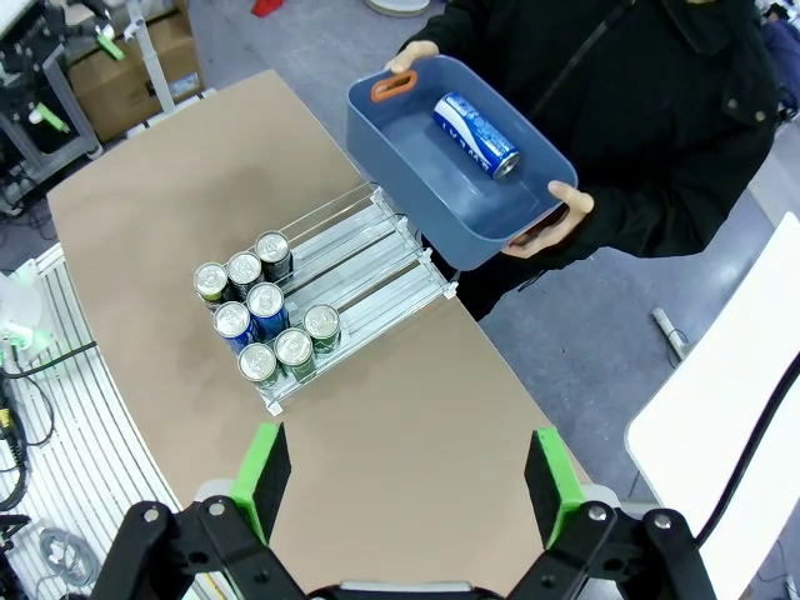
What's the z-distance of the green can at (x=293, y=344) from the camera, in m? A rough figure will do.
0.60 m
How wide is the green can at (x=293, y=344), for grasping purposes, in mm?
49 mm
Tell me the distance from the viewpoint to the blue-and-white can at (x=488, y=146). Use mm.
570 mm
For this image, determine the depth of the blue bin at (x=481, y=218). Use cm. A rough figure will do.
60 cm
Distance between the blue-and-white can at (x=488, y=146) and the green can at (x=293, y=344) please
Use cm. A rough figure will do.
37 cm
